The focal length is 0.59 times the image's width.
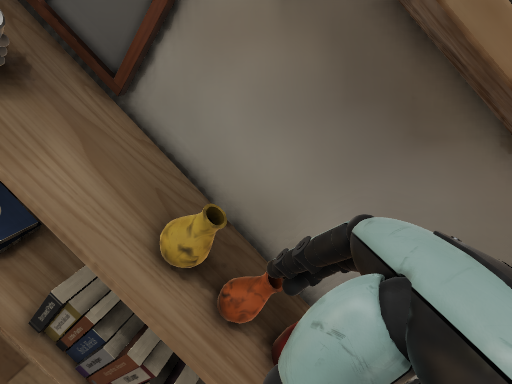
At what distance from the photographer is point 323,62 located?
424 mm

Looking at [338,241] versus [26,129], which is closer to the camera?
[338,241]

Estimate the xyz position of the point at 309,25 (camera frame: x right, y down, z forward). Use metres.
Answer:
(0.072, -0.223, 0.411)

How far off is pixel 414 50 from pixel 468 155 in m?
0.155

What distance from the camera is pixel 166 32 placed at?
492 mm

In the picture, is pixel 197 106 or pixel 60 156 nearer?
pixel 60 156

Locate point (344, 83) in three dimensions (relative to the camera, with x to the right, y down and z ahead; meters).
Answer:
(0.123, -0.151, 0.426)

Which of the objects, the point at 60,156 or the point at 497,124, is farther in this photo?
the point at 60,156

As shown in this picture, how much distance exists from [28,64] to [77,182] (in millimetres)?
229

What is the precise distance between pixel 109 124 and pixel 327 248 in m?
0.513

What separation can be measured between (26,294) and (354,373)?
2.787 feet

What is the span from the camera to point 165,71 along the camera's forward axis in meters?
0.523

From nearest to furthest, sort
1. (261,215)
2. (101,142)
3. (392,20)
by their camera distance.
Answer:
(392,20) → (101,142) → (261,215)

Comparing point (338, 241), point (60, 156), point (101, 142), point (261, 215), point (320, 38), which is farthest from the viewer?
point (261, 215)

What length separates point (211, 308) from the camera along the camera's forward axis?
462 mm

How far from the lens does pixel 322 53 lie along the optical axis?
42.0 cm

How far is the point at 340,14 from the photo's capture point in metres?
0.393

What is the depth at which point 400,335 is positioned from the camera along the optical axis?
67 mm

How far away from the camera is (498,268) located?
0.062m

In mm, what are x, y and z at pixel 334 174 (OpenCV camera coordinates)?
(125, -28, 488)

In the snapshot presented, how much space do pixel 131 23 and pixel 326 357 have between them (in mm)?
575

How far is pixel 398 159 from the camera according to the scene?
44.2 centimetres

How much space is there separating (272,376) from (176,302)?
1.246 feet
